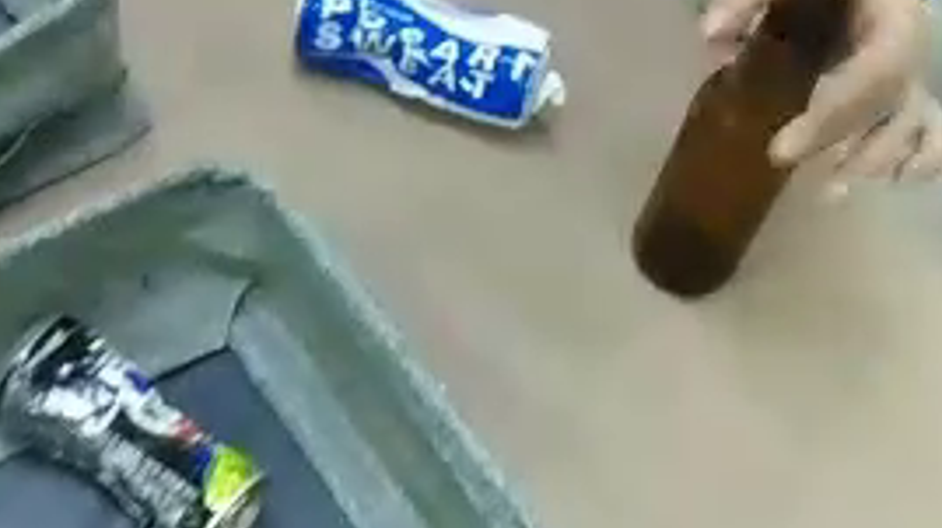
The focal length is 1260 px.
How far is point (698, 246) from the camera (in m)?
0.563
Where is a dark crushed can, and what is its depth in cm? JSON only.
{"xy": [75, 400], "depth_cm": 48.1}
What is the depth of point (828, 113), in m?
0.488
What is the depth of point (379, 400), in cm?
50.1
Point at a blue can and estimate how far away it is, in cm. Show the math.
Position in the image: (369, 29)
Endpoints: (300, 4), (563, 91)
Apparent size = √((563 - 300)² + (91 - 4)²) = 277 px
Physical size ≈ 13.6 cm
Depth = focal length · physical size / apparent size = 1260 · 13.6 / 277 = 61.9 cm
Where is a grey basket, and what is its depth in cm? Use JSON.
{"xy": [197, 274], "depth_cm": 54.7}
